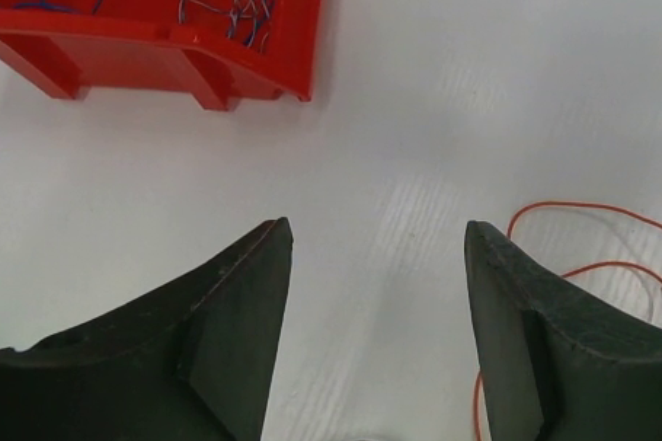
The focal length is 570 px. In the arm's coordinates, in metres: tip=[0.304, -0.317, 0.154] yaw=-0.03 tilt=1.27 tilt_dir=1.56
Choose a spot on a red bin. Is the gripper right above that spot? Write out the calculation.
Red bin: pixel (102, 42)
Where the gripper would land: (405, 305)
Offset right in the picture ≈ -0.138 m
Offset up in the picture ≈ 0.114 m
Picture right, in the arm's axes = (cos(yaw), sin(yaw)) = (cos(-0.03), sin(-0.03)) = (1.000, -0.030)
Picture up, in the arm's axes = (-sin(yaw), cos(yaw)) = (0.030, 1.000)
Move = offset right × picture right + offset up × picture up = -0.138 × (1.000, -0.030) + 0.114 × (0.030, 1.000) = (-0.135, 0.118) m
Target = tip + move = (0.304, -0.317) + (-0.135, 0.118) = (0.169, -0.199) m
Distance to move = √((-0.135)² + 0.118²) = 0.179 m
Lined up (within 0.02 m)? 0.179 ≥ 0.02, so no
